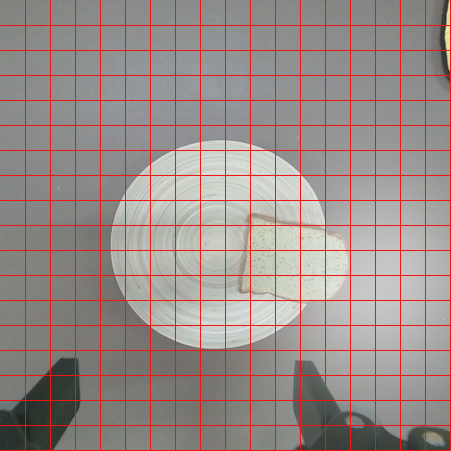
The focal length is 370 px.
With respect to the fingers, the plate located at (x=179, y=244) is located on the left.
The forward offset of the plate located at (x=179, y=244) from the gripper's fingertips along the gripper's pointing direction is 36.6 cm.
